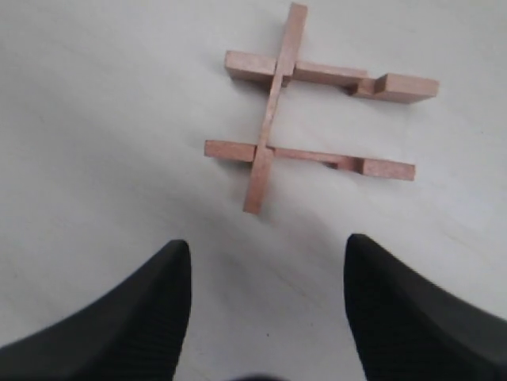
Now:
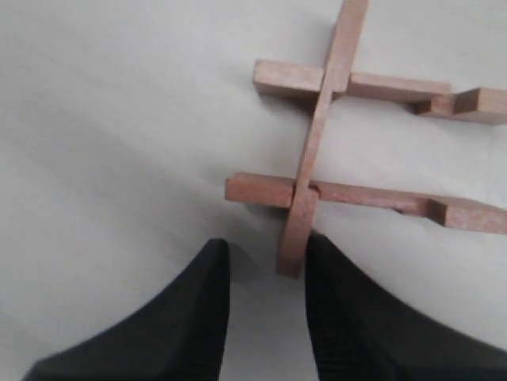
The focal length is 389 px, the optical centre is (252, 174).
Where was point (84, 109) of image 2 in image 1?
[88, 87]
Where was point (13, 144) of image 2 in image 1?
[29, 114]
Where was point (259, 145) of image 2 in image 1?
[229, 118]
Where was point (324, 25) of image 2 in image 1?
[280, 24]
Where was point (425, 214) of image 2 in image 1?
[352, 168]
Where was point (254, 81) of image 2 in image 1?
[225, 67]
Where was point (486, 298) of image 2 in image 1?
[401, 236]
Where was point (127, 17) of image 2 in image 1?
[124, 14]
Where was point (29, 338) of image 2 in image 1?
[43, 272]
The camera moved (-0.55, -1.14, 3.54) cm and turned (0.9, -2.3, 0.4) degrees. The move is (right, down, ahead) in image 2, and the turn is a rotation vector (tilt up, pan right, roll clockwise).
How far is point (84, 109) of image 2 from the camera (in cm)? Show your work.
In image 1: (88, 87)
Lens distortion: small
Corrected for the turn = (88, 87) rotated by (-0.9, 2.3, -0.4) degrees = (106, 96)
Shift in x = 106 - 84 = 22 px
Pixels from centre = 106 - 252 = -146 px
Depth = (focal length × move right - pixels from centre × move ahead) / shift = (389 × (-0.55) - (-146) × 3.54) / 22 = (-213.95 - (-516.84)) / 22 = 302.89 / 22 = 13.8 cm
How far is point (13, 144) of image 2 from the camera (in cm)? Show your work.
In image 1: (29, 114)
Lens distortion: small
Corrected for the turn = (29, 114) rotated by (-0.9, 2.3, -0.4) degrees = (49, 123)
Shift in x = 49 - 13 = 36 px
Pixels from centre = 49 - 252 = -203 px
Depth = (focal length × move right - pixels from centre × move ahead) / shift = (389 × (-0.55) - (-203) × 3.54) / 36 = (-213.95 - (-718.62)) / 36 = 504.67 / 36 = 14.0 cm
